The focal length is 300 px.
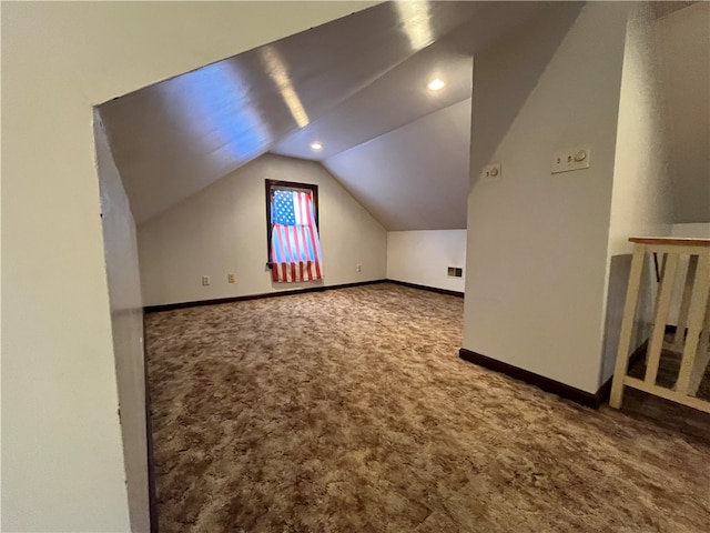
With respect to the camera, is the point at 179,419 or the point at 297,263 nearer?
the point at 179,419

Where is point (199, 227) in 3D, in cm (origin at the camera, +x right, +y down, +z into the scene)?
(-199, -50, 378)

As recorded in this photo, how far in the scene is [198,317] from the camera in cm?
328

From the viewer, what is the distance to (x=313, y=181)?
15.2 ft

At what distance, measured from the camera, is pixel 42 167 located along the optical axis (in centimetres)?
35

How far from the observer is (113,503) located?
1.40 ft

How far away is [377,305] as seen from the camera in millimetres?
3750

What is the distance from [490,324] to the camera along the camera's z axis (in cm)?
192

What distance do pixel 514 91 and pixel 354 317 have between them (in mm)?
2372

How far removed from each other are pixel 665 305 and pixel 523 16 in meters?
1.62

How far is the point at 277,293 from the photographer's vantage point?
4.40 m

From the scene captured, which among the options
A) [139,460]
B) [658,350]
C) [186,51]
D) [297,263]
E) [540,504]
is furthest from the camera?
[297,263]

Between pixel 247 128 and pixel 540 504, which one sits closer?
pixel 540 504

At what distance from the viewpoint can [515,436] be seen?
4.25 ft

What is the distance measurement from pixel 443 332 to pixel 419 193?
6.98 ft

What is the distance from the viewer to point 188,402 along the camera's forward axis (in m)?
1.57

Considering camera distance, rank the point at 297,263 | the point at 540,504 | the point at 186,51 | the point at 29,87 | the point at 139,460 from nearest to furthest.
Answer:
the point at 29,87 < the point at 186,51 < the point at 139,460 < the point at 540,504 < the point at 297,263

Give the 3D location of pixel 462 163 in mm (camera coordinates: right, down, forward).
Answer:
(1178, -1129, 3250)

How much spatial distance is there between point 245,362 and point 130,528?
1.68 meters

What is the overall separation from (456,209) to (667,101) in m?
2.22

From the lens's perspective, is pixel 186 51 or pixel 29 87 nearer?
pixel 29 87

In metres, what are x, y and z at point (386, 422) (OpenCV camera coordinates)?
(0.15, 0.74, 1.40)

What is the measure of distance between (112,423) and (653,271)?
9.67ft
